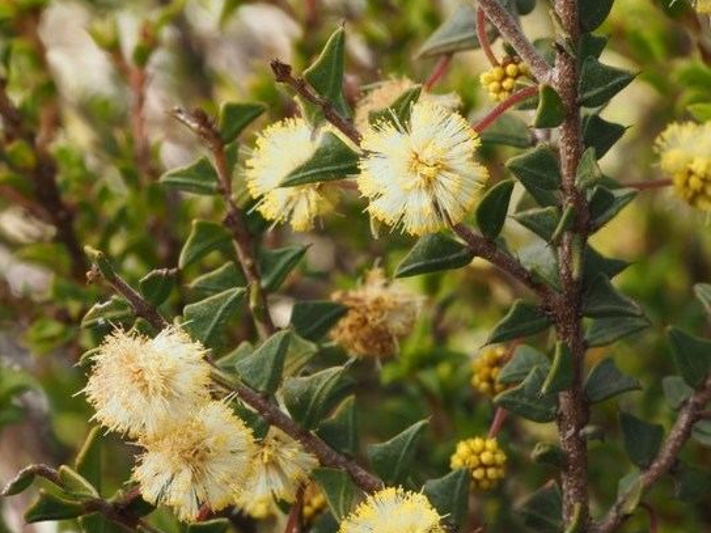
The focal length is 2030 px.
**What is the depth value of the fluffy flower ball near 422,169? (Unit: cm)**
Approximately 17.2 centimeters.

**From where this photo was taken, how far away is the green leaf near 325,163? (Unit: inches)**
Approximately 6.9 inches.

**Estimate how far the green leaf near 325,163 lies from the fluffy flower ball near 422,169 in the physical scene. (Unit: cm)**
Approximately 0.9 centimeters.

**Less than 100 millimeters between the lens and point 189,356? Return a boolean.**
False

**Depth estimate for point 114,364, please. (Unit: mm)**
Approximately 176 millimeters.

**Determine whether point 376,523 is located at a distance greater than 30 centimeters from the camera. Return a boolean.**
False

